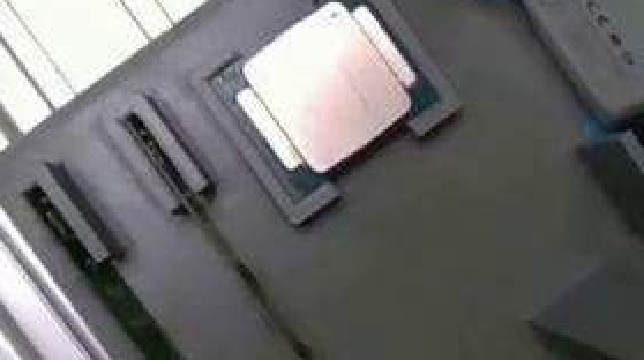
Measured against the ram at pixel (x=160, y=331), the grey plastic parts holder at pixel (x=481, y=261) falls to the right in the image.
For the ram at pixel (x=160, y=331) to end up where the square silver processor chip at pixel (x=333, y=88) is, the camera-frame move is 5.4 cm right, 7.5 cm up and 1.2 cm back.
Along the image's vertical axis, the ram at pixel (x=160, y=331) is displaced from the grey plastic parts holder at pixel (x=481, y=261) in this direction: down.
